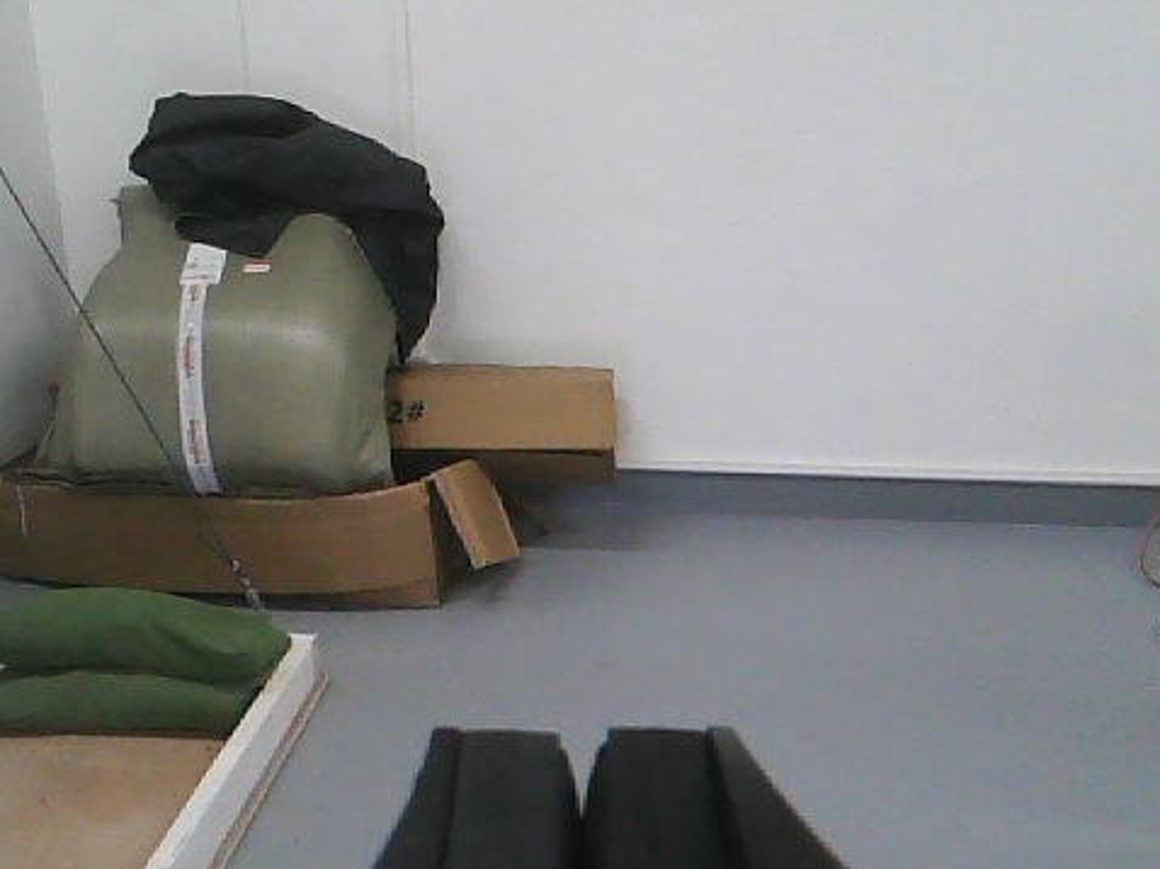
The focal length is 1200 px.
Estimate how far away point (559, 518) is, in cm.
270.2
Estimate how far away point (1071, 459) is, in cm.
262.4
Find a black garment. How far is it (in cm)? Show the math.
Location: (246, 161)
Edge pixels: (151, 117), (435, 275)
Span in the image = √((435 − 151)² + (275 − 117)²) = 325 px
Physical span ≈ 60.9 cm
Distance = focal length × physical span ÷ span in the image = 1200 × 60.9 ÷ 325 = 224.9 cm
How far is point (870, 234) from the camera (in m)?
2.499
